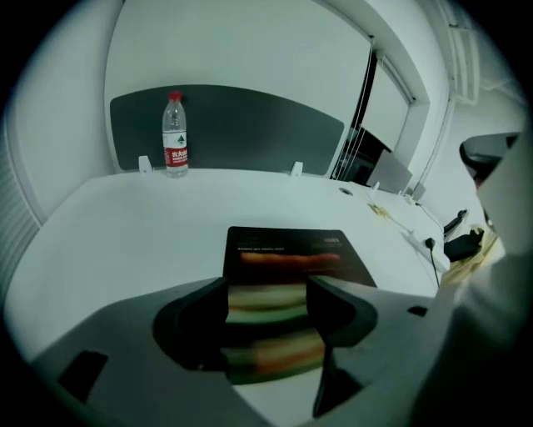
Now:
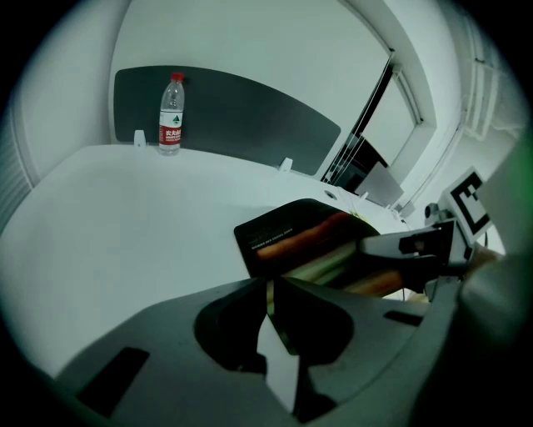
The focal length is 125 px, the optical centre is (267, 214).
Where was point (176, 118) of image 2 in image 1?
[181, 138]
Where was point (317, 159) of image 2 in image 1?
[326, 158]
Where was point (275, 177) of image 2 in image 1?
[288, 183]
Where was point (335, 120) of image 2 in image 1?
[337, 116]
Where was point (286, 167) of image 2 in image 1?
[298, 171]
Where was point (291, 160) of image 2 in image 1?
[301, 163]
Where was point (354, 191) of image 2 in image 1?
[366, 183]
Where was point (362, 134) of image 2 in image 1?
[362, 125]
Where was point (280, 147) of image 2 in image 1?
[287, 152]
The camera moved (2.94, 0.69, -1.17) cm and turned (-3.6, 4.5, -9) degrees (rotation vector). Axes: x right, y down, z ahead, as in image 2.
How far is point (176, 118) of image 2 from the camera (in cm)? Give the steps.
In image 1: (181, 138)
Lens distortion: too large to triangulate
Estimated depth: about 23.5 cm
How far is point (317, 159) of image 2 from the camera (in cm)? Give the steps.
In image 1: (326, 158)
Lens distortion: too large to triangulate
Estimated depth: about 47.7 cm
